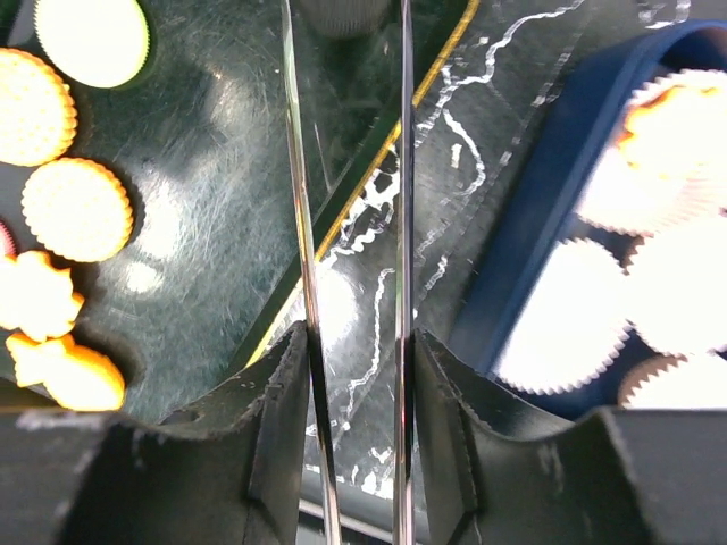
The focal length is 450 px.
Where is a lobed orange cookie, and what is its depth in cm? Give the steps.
Location: (76, 209)
Endpoints: (58, 160), (96, 260)
Apparent size = √((96 - 58)² + (260 - 160)²) = 107 px
Physical size ≈ 4.8 cm
Distance = focal length × physical size / apparent size = 450 × 4.8 / 107 = 20.2 cm
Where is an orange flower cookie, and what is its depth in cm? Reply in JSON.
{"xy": [39, 303], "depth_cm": 21.5}
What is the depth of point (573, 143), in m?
0.179
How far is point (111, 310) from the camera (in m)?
0.233
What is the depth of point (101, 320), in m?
0.235
